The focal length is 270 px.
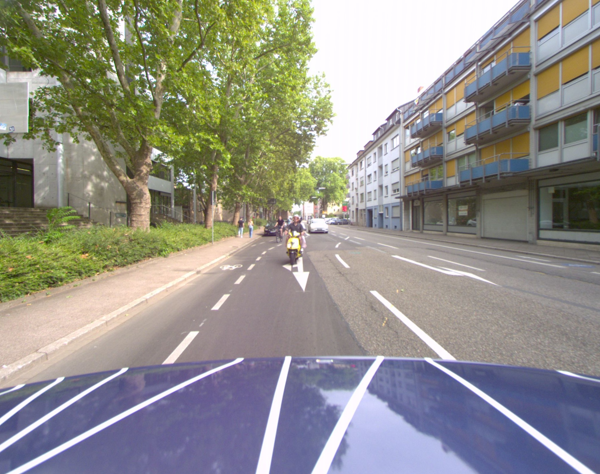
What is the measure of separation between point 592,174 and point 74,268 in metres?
18.6

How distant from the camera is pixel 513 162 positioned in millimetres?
14457

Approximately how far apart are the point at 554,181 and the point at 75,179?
26590mm

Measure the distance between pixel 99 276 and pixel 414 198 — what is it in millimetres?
27588

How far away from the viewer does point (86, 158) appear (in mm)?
16668

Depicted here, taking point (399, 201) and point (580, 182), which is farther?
point (399, 201)

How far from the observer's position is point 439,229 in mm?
23918

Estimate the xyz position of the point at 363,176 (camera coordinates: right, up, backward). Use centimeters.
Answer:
(1100, 1064, -4749)

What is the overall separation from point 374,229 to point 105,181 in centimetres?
3047

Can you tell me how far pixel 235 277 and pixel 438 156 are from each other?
20.9 metres

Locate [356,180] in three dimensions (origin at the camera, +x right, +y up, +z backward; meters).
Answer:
(10.93, 11.12, -53.14)

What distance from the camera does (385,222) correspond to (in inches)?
1455

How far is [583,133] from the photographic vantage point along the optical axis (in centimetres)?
1214

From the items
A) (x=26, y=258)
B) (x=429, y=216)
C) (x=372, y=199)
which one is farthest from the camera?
(x=372, y=199)

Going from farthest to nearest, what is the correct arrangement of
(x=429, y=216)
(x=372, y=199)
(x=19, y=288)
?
(x=372, y=199) → (x=429, y=216) → (x=19, y=288)

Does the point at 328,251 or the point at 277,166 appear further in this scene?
the point at 277,166

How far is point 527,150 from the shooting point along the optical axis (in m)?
14.9

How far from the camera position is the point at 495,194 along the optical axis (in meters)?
17.3

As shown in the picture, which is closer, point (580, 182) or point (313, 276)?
point (313, 276)

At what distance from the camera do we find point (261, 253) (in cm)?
1374

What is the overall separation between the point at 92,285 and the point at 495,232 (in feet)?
66.9

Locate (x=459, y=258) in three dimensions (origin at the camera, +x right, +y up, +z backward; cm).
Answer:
(649, -86, -1153)

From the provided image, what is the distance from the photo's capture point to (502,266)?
31.7 ft
